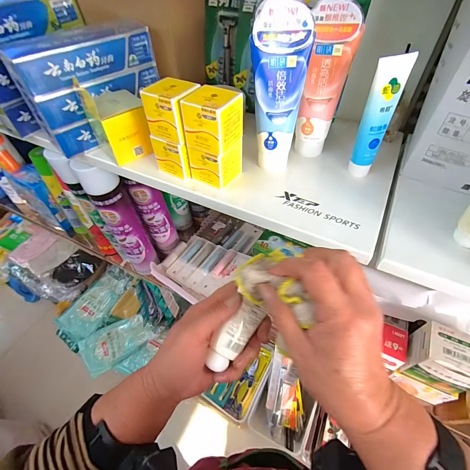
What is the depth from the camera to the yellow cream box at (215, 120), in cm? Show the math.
Edges: (212, 85), (212, 155)
True size across the view ~ 8.1 cm
Apparent size = 155 - 85 = 70 px
Focal length ~ 280 px
Depth = focal length * true size / apparent size = 280 * 8.1 / 70 = 32.4 cm
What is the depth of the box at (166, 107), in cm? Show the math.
Edges: (173, 78), (157, 138)
True size across the view ~ 7.6 cm
Apparent size = sqrt((173 - 157)**2 + (138 - 78)**2) = 62 px
Depth = focal length * true size / apparent size = 280 * 7.6 / 62 = 34.3 cm
